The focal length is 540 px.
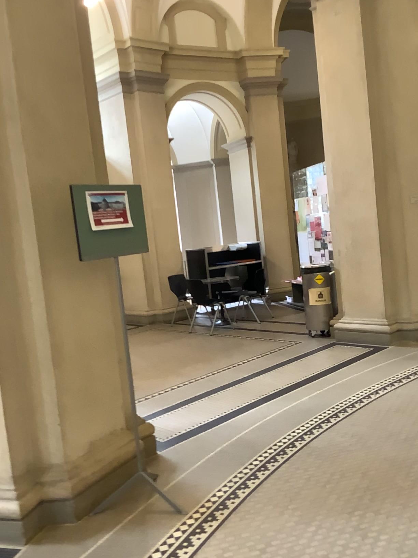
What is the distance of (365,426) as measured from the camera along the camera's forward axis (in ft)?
12.6

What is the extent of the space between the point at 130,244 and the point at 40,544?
1634 mm

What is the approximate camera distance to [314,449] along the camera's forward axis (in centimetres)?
355

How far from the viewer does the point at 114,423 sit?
10.7 ft

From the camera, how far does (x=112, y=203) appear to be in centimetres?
298

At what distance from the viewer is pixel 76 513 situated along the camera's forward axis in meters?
2.96

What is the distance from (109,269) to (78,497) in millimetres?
1311

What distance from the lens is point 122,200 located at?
3033 millimetres

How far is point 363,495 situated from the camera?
2920 millimetres

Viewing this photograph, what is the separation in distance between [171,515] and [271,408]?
1682mm

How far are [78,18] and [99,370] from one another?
7.36 feet

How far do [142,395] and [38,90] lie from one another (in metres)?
2.93

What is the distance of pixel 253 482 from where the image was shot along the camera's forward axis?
10.4ft

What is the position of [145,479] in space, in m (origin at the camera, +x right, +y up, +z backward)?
(-0.39, -1.23, -3.32)

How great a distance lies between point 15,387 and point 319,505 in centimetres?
174

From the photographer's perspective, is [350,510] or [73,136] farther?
[73,136]

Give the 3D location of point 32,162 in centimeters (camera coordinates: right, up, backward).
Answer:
(-96, 64, -294)

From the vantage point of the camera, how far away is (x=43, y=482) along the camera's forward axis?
2986mm

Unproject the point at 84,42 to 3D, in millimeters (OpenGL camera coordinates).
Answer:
(-825, 1565, -3549)
